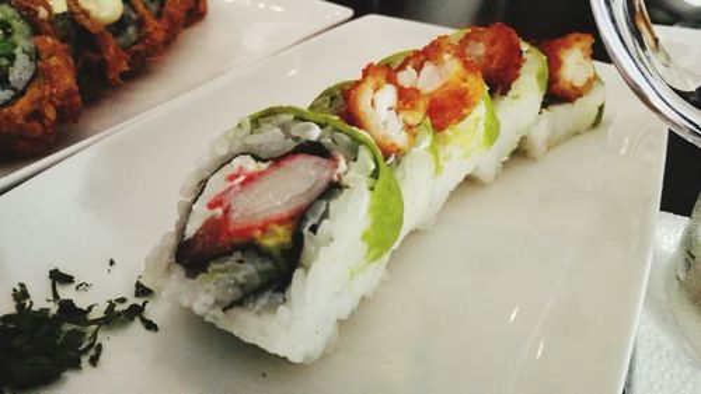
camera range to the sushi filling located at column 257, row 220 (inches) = 9.8
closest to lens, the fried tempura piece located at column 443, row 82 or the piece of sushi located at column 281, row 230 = piece of sushi
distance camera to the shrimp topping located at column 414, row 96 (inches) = 11.0
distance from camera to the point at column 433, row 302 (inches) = 10.7
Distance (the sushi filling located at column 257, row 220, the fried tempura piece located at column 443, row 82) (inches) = 2.7
